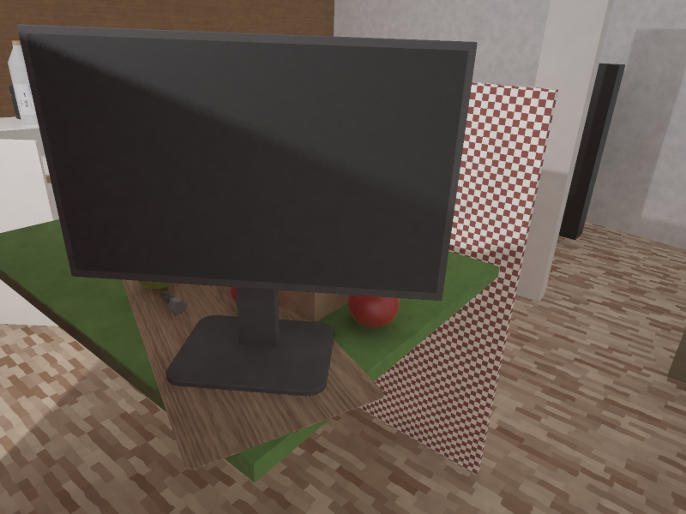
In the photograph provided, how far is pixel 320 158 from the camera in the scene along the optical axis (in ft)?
1.912

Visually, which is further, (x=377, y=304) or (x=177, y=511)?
(x=177, y=511)

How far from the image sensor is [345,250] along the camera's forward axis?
630 millimetres

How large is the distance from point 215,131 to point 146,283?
0.391 m

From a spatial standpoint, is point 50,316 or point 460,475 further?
point 460,475

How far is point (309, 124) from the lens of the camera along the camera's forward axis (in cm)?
56.8

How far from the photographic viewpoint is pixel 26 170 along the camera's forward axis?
172.7 centimetres

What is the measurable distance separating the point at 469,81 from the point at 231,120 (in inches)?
10.92

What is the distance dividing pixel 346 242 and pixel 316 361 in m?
0.183

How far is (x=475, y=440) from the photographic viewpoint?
1.350 metres

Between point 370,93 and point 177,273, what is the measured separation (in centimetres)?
35.1

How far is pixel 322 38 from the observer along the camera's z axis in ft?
1.735

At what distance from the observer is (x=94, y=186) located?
620mm

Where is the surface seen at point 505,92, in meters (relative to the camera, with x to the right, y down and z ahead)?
(0.341, -0.347, 1.014)

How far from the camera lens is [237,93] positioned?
0.559m

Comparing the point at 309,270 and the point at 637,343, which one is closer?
the point at 309,270

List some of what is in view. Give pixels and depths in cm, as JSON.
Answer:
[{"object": "bolt", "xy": [173, 302], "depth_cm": 79.4}, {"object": "monitor", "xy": [253, 176], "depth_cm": 59.8}]

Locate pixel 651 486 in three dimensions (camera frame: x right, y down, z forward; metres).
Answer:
(0.877, 0.652, 1.374)
